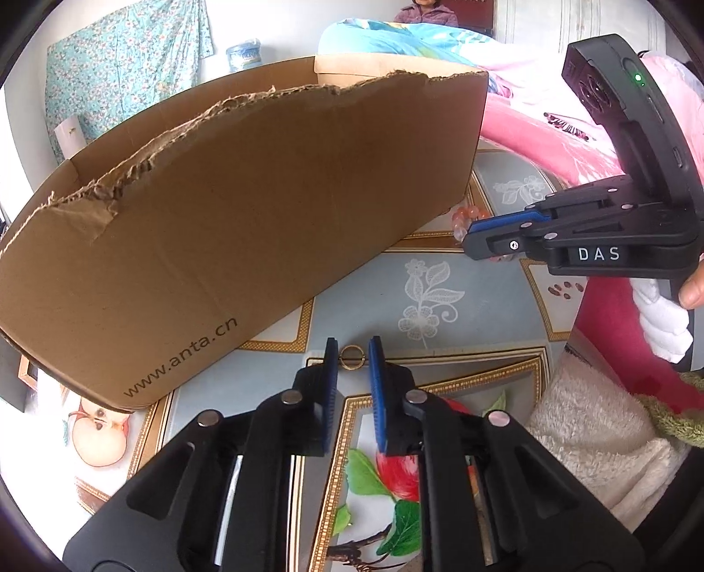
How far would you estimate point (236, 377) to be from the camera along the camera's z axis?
124 mm

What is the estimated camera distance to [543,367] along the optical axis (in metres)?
0.119

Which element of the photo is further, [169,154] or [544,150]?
[544,150]

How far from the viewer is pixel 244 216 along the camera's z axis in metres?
0.091

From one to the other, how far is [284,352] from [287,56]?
7.795 feet

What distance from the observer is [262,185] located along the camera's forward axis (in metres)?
0.088

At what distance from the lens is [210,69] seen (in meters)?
1.310

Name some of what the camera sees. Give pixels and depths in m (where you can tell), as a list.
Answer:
- little ring (351,355)
- patterned bench (440,282): 0.159 m
- big brown cardboard box (247,229): 0.096 m

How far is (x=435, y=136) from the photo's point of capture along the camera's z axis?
0.136m

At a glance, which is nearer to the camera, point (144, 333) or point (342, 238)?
point (144, 333)

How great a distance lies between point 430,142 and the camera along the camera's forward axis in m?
0.136

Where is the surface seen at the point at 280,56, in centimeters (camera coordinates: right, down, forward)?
(-58.3, -177.4, 153.7)

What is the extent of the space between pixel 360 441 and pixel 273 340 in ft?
0.226

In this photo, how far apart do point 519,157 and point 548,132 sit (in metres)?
0.138

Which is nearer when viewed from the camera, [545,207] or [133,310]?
[133,310]

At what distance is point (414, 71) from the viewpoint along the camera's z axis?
172 mm

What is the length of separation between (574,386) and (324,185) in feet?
0.580

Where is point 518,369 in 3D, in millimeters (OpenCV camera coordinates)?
(88, 48, 119)
